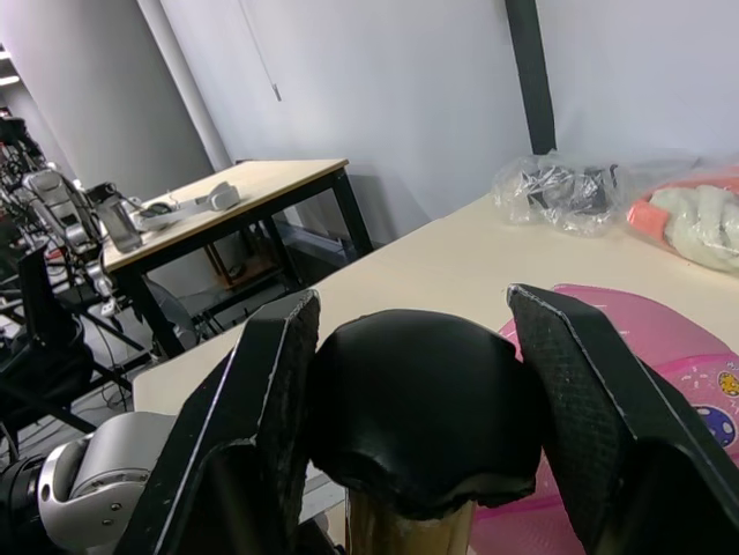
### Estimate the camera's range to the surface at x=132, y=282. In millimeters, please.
around 1206 millimeters

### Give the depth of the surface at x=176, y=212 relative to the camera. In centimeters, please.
around 135.8 centimeters

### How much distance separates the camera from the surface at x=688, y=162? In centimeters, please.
around 69.3 centimeters

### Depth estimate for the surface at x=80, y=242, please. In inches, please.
around 57.2 inches

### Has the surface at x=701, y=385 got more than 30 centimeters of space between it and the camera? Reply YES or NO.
NO

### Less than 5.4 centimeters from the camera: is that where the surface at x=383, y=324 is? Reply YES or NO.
NO

